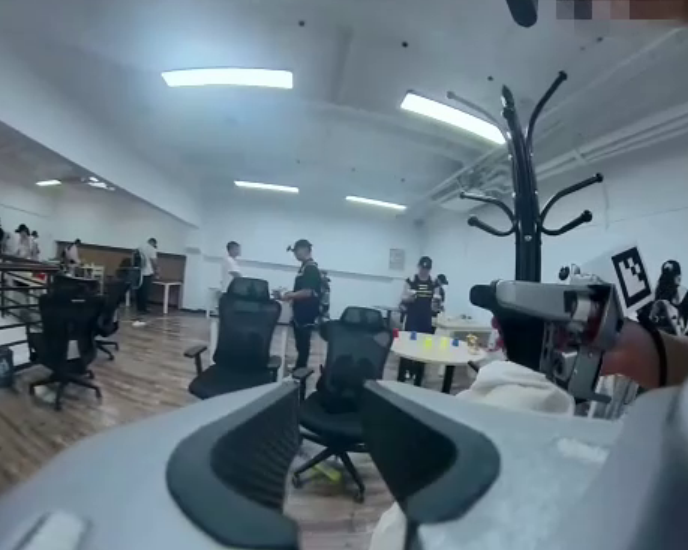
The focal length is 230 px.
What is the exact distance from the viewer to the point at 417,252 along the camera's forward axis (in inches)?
221.27

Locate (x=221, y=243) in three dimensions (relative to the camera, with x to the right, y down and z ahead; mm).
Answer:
(-2770, -716, 4640)

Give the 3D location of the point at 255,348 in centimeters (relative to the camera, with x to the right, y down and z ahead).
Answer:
(-66.3, 56.1, 158.6)

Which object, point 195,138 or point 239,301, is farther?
point 195,138

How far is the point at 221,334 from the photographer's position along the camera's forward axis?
155.3 centimetres

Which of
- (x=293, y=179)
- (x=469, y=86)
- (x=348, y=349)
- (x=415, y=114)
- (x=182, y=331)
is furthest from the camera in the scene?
(x=293, y=179)

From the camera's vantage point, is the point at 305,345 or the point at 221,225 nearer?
the point at 305,345

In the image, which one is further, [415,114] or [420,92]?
[415,114]

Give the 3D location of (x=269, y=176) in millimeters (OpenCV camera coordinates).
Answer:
(-1535, -2069, 4298)

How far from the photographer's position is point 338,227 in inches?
204.70

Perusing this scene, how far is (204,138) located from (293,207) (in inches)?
93.60

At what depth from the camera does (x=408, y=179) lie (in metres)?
4.111

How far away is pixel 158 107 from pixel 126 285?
2.531 metres

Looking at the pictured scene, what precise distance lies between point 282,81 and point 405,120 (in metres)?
1.894

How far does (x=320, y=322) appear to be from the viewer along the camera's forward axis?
7.957 feet

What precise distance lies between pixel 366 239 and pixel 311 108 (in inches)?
127.91

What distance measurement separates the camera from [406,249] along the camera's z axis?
5.571 meters

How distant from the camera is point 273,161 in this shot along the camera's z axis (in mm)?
3768

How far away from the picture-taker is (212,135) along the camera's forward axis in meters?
2.938

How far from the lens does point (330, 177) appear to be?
4.287m

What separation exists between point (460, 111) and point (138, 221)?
6456mm

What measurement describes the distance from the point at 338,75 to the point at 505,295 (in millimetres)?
2997

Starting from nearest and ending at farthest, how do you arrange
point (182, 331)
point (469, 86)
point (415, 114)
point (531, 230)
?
1. point (531, 230)
2. point (469, 86)
3. point (415, 114)
4. point (182, 331)
